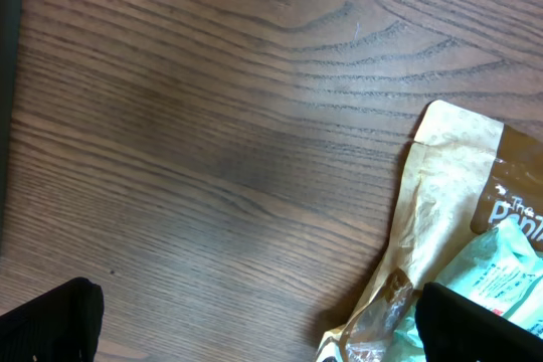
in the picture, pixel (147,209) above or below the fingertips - Above
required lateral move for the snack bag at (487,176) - Right
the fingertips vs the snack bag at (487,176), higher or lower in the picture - Lower
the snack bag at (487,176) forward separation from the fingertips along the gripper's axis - 10.0 centimetres
